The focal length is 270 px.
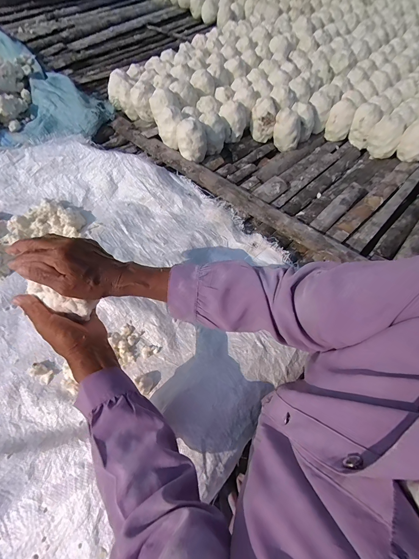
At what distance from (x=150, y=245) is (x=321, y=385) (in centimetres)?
49.7

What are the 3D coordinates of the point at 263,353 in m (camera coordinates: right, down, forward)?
(0.094, 0.129, 0.481)

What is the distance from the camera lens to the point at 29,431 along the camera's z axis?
464 millimetres

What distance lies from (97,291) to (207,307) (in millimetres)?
143

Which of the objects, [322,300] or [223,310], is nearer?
[322,300]

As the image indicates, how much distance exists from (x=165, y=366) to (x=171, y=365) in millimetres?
11

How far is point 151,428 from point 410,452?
271 millimetres

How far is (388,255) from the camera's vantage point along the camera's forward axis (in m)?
0.628

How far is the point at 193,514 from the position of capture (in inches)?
10.18

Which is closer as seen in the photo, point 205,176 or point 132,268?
point 132,268

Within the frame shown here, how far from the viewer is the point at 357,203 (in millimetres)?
691

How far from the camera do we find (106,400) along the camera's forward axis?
330 millimetres

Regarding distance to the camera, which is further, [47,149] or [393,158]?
[393,158]

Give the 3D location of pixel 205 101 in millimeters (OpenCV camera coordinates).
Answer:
(-12, -522, 807)

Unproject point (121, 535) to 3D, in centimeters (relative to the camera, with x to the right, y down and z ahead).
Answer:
(-8.1, 23.5, 25.0)

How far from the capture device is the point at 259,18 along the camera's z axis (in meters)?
1.078

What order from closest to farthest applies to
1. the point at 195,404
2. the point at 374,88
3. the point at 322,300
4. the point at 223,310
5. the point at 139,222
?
the point at 322,300, the point at 223,310, the point at 195,404, the point at 139,222, the point at 374,88

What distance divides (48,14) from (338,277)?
163.0 centimetres

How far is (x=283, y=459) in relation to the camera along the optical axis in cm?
24.9

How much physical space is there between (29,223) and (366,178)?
890 mm

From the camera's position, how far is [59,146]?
704 mm

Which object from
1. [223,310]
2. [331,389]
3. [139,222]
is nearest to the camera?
[331,389]

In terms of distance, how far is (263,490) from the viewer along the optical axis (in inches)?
9.75
